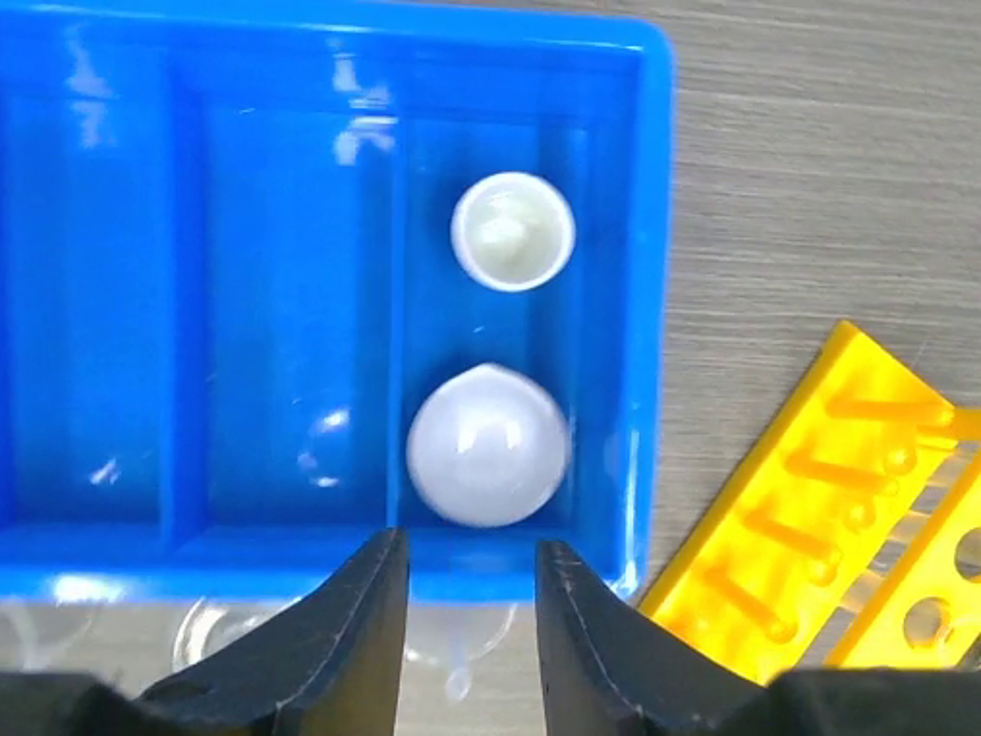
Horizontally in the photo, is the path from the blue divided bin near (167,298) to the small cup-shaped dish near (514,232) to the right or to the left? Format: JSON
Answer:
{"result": "right"}
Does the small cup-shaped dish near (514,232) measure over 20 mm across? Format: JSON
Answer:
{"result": true}
